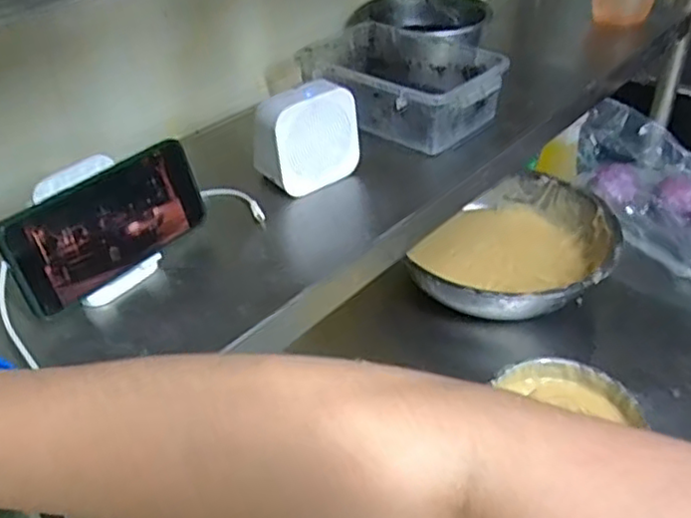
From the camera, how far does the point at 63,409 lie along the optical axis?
0.230 m

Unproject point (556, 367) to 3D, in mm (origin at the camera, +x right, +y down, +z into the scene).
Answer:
(240, 123, 754)

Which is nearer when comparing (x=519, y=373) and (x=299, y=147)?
(x=299, y=147)

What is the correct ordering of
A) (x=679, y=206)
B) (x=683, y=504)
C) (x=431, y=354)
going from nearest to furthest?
(x=683, y=504) < (x=431, y=354) < (x=679, y=206)

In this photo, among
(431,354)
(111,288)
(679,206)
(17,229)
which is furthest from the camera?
(679,206)

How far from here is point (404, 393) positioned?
8.78 inches

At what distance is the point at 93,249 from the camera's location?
49.7 centimetres

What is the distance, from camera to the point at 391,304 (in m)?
0.949

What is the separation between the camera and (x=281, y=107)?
589 millimetres

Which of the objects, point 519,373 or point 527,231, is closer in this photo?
point 519,373

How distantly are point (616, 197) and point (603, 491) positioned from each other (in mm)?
1026

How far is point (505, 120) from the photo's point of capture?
0.757m

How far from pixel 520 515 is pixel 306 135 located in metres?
0.460

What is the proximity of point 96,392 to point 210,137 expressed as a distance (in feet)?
1.786

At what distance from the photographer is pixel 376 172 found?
680 millimetres

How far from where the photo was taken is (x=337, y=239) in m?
0.581

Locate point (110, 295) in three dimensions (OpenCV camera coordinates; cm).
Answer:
(-18.4, 2.8, 51.6)

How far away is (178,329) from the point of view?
48.9 cm

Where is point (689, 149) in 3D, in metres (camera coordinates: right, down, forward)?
(0.614, -0.195, 1.180)

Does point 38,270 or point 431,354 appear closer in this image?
point 38,270

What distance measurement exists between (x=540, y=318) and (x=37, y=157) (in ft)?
2.149

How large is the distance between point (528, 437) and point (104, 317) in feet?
1.271

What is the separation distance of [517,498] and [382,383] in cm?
5.6
